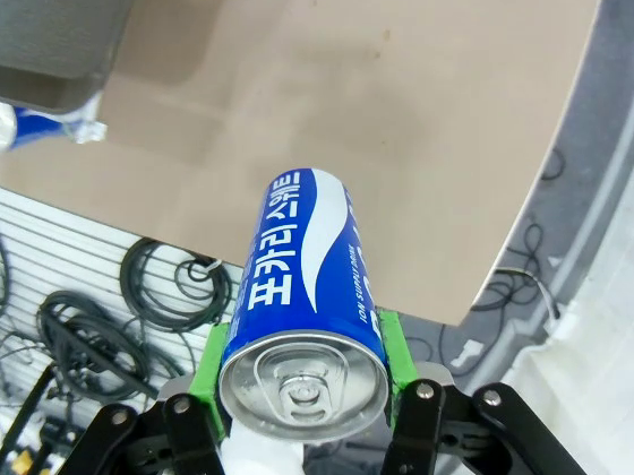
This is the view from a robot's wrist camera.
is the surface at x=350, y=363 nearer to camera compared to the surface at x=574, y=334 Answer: Yep
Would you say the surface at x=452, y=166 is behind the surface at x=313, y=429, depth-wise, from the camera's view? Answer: Yep
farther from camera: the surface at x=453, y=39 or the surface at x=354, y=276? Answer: surface at x=453, y=39
